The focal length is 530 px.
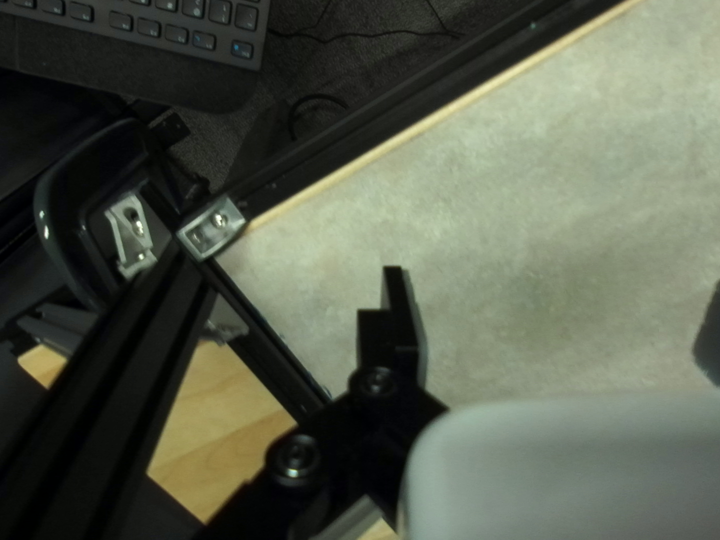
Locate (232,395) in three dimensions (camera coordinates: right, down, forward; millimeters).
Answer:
(-86, 84, 357)

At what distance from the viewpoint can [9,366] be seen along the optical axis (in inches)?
22.00

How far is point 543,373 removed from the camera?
1.164ft

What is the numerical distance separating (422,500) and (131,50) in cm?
42.8

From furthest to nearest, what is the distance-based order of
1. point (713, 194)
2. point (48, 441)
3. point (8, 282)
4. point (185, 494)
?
point (8, 282)
point (185, 494)
point (713, 194)
point (48, 441)

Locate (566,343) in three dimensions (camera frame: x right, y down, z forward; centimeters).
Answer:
(13.0, 4.7, 34.4)

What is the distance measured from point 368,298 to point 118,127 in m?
0.207

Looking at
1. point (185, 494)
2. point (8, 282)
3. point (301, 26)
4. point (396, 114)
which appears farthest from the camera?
point (301, 26)

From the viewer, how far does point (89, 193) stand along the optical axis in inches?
11.94

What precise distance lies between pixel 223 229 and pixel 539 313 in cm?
19.5

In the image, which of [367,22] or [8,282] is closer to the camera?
[8,282]

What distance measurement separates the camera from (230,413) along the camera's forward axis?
364mm

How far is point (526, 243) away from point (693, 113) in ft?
0.331

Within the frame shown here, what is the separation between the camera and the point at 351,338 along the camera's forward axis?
335mm

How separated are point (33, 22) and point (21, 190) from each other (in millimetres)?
395

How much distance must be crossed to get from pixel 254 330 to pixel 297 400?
0.194ft

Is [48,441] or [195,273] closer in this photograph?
[48,441]

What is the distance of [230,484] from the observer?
39.8cm

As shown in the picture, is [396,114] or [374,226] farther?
[374,226]

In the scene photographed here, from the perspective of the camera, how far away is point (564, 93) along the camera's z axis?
26.7 cm

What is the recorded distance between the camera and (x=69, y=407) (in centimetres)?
17.1

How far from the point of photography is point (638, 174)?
289mm

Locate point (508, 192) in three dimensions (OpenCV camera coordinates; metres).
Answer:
(0.079, -0.041, 0.291)
